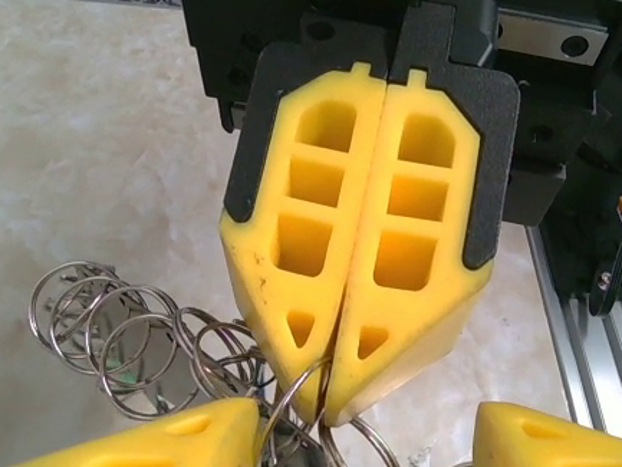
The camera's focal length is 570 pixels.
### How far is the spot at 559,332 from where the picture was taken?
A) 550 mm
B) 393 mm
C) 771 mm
B)

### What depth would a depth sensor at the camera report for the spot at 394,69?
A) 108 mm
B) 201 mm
A)

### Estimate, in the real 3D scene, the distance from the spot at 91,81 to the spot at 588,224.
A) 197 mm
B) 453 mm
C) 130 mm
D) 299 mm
B)

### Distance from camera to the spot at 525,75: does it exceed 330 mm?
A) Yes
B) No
B)

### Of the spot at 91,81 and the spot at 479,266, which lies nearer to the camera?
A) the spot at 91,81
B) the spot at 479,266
B)

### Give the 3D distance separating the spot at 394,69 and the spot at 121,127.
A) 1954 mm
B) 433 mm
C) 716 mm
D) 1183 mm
B)

